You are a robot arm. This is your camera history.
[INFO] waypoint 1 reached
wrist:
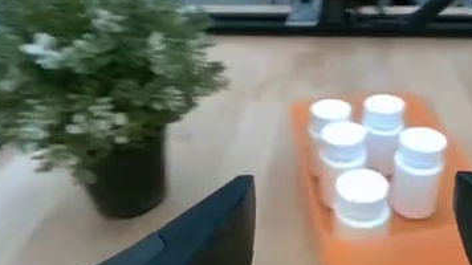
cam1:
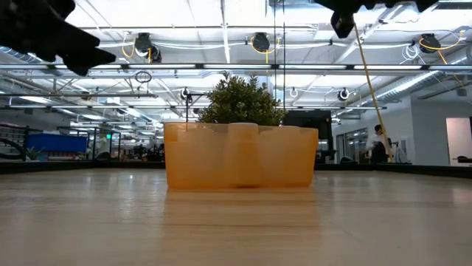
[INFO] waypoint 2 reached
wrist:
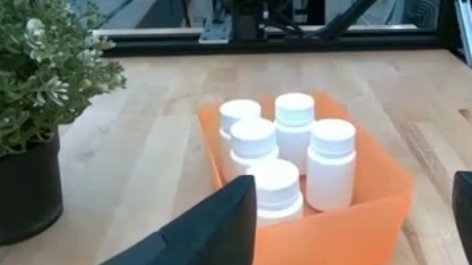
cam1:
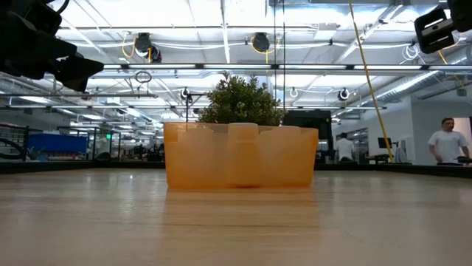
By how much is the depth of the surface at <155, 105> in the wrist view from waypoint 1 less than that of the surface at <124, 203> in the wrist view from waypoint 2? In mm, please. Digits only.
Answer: 95
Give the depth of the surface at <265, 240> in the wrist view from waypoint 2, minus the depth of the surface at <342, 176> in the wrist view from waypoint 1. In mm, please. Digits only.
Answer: -41
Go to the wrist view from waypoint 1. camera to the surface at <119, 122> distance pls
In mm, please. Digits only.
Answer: 286
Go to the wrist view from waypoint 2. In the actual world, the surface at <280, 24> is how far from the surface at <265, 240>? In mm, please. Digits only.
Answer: 549
